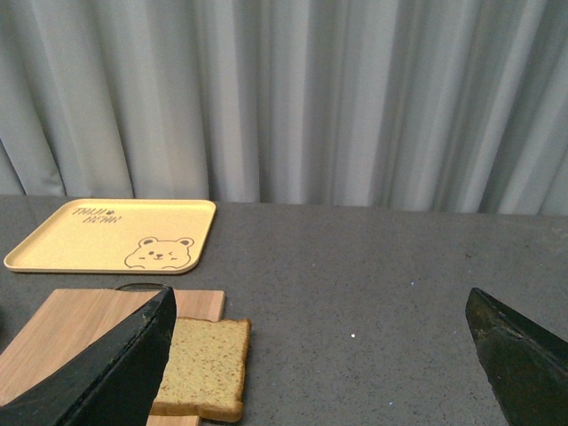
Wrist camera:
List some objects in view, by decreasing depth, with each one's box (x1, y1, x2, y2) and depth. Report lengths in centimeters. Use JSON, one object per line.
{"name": "gray curtain", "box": [0, 0, 568, 215], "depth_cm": 65.2}
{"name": "yellow tray", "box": [4, 199, 216, 274], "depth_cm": 64.5}
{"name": "wooden cutting board", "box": [0, 289, 225, 426], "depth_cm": 44.5}
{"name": "bread slice", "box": [150, 318, 251, 422], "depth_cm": 36.7}

